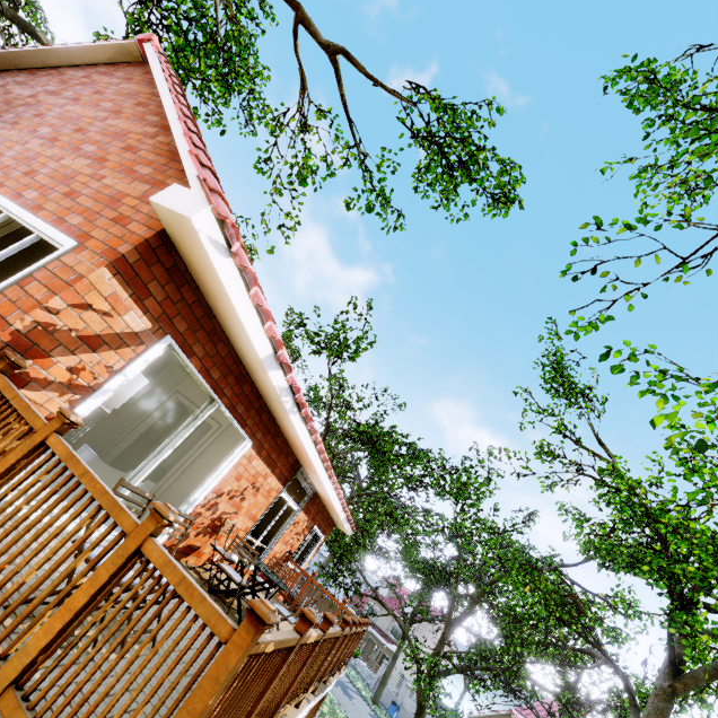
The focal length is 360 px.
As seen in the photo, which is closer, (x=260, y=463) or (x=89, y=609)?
(x=89, y=609)

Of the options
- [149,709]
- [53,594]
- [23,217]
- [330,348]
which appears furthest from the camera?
[330,348]

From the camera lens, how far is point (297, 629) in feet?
8.70

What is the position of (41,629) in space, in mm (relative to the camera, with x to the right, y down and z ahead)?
(-1542, 1311, 1753)

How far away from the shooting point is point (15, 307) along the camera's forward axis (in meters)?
2.94

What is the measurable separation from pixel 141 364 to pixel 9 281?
1.26 m

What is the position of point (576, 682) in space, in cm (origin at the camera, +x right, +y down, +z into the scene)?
(1405, 2097, 2348)

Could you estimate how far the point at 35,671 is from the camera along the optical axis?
169cm

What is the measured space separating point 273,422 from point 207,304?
3.09m

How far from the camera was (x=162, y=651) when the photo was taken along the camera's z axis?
3296mm

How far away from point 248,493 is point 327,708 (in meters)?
19.9

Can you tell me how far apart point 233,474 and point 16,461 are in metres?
4.33

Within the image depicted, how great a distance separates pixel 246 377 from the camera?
550 cm

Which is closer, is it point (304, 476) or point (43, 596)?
point (43, 596)

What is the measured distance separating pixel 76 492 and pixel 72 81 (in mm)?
7133

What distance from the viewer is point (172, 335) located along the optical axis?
13.4ft

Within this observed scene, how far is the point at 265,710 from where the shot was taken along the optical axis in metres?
2.93

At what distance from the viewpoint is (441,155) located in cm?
1068

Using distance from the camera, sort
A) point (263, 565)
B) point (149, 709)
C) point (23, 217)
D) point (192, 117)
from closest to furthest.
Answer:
point (149, 709)
point (23, 217)
point (192, 117)
point (263, 565)

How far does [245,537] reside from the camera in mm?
7906

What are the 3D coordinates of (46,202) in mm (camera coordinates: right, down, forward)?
(-3412, -1705, 3935)

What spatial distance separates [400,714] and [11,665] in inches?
1598

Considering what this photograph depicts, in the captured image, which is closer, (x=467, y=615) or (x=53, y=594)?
(x=53, y=594)
